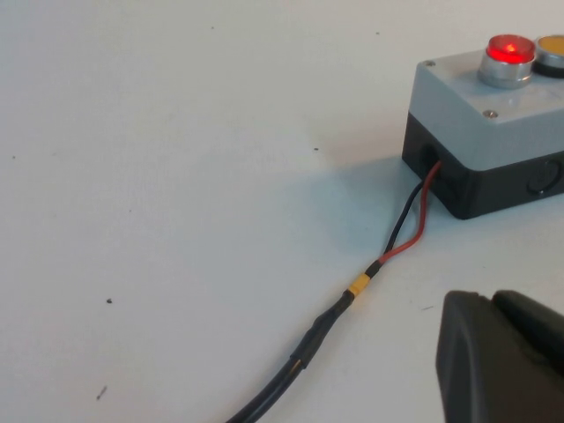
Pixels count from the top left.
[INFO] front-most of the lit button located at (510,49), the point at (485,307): the point at (485,307)
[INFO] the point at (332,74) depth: 17.7 inches
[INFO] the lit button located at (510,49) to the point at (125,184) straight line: 9.5 inches
